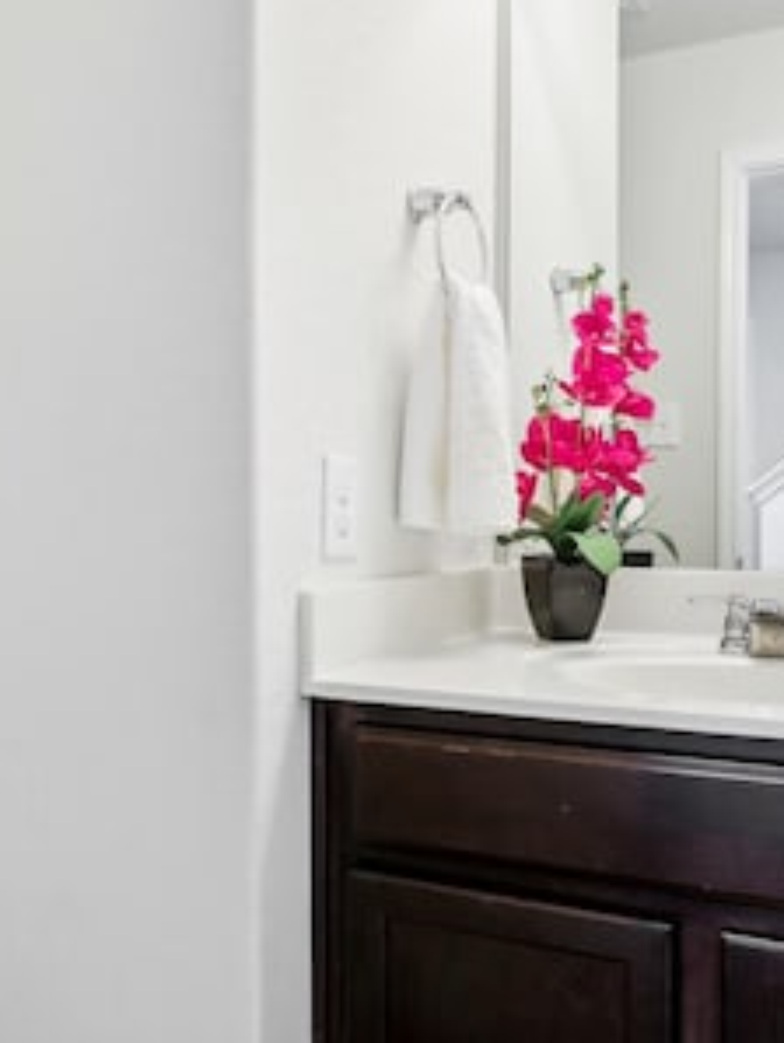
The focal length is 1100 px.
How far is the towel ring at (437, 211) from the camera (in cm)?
156.6
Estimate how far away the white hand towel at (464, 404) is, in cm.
148.8
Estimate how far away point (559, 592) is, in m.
1.660
